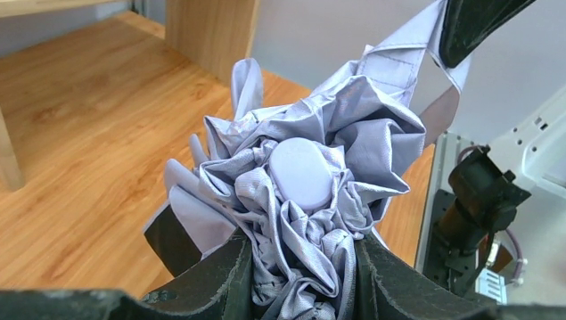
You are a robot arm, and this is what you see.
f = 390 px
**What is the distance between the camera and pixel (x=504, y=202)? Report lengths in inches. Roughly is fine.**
17 in

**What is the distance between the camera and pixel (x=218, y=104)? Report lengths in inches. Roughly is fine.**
27 in

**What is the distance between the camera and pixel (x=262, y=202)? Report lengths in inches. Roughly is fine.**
4 in

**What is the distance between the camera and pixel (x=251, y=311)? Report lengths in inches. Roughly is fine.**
4 in

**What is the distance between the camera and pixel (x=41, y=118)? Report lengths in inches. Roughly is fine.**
22 in

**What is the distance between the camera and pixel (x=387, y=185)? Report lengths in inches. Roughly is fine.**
5 in

